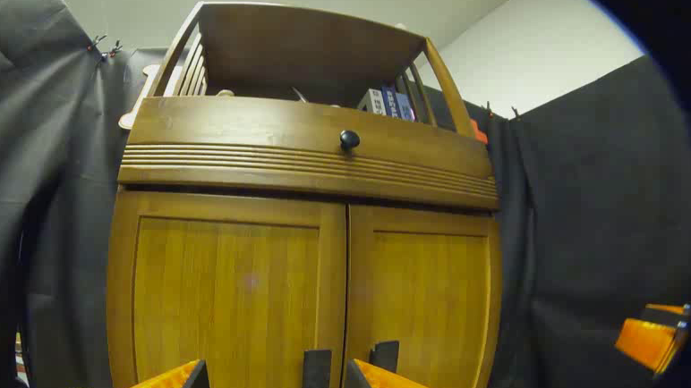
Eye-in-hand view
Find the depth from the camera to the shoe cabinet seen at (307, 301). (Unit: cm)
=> 28 cm
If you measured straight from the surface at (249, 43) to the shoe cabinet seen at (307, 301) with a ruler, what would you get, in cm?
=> 73 cm
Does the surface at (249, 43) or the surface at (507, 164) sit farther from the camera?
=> the surface at (507, 164)
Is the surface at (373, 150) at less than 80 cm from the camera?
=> yes
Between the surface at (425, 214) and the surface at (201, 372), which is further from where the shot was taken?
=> the surface at (425, 214)
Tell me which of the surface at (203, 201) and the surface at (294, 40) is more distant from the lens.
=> the surface at (294, 40)
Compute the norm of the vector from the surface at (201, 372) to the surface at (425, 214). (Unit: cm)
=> 34 cm
